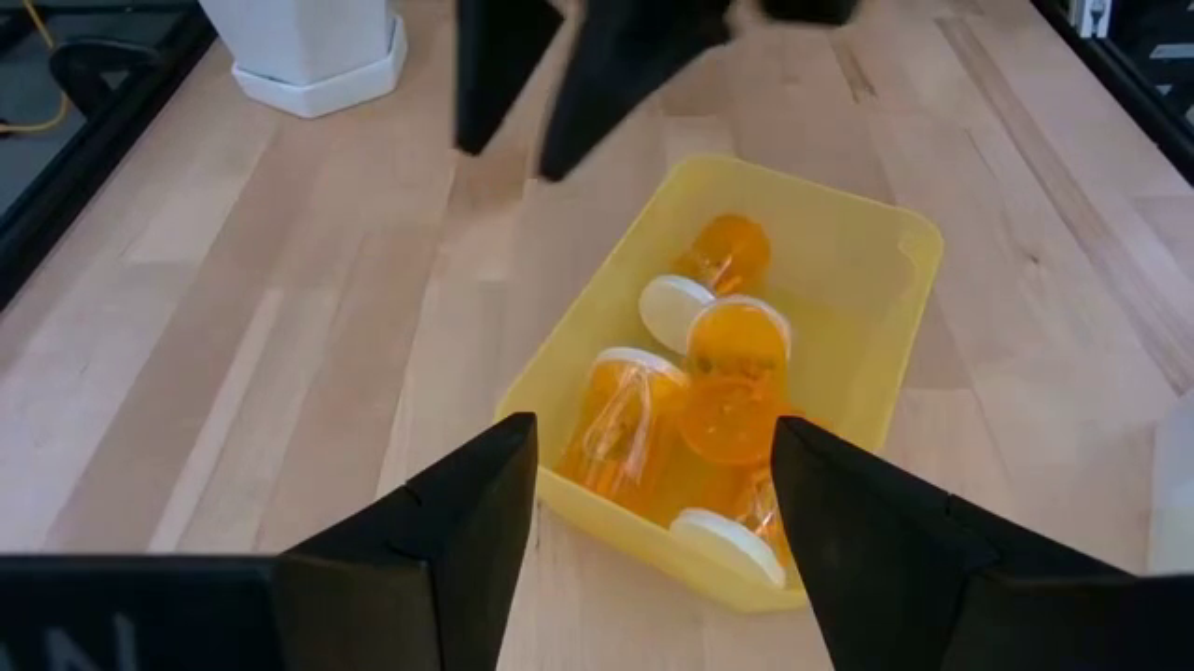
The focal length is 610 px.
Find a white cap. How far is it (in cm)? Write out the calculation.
Position in the image: (711, 532)
Endpoints: (678, 517), (784, 572)
Size in the image = √((784 − 678)² + (572 − 517)²) = 119 px
Actual size ≈ 3.9 cm
Depth = focal length × actual size ÷ size in the image = 610 × 3.9 ÷ 119 = 20.0 cm
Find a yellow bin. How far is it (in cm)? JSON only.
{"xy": [855, 248], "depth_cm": 29.5}
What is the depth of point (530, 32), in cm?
22.1
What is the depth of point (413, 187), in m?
0.397
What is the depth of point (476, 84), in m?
0.214
